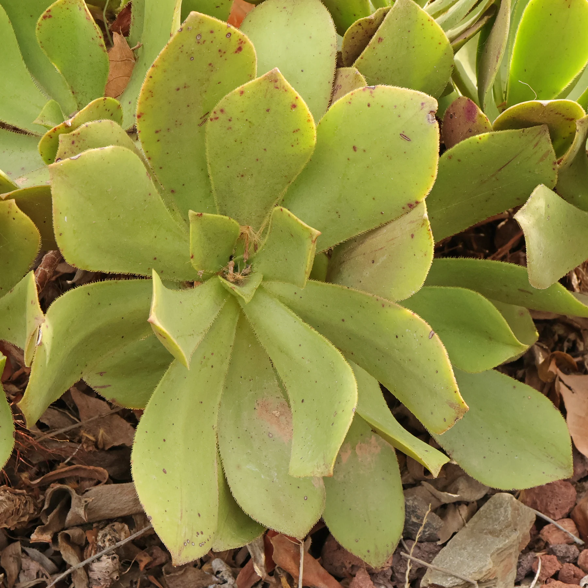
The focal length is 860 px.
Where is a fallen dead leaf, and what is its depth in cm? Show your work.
Pixel: (119, 66)
Edge pixels: (115, 97), (122, 35)
Span in pixels = sqrt((122 - 115)^2 + (97 - 35)^2) = 62 px
Actual span: about 4.2 cm
Depth = focal length * actual span / span in pixels = 860 * 4.2 / 62 = 58.3 cm
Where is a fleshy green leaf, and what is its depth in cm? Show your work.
Pixel: (186, 447)
Edge pixels: (174, 564), (226, 305)
Span in pixels = sqrt((226 - 174)^2 + (564 - 305)^2) = 264 px
Actual span: about 14.3 cm
Depth = focal length * actual span / span in pixels = 860 * 14.3 / 264 = 46.6 cm
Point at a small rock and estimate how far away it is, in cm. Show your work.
Pixel: (551, 498)
Edge pixels: (521, 498), (575, 498)
Span in pixels = 575 - 521 = 54 px
Actual span: about 3.7 cm
Depth = focal length * actual span / span in pixels = 860 * 3.7 / 54 = 58.9 cm
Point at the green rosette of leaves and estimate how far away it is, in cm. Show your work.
Pixel: (230, 302)
Edge pixels: (205, 17), (284, 532)
Span in pixels = sqrt((284 - 205)^2 + (532 - 17)^2) = 521 px
Actual span: about 27.9 cm
Depth = focal length * actual span / span in pixels = 860 * 27.9 / 521 = 46.1 cm
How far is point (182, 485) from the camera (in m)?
0.458
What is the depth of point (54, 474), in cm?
55.9
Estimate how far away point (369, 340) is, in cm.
46.0
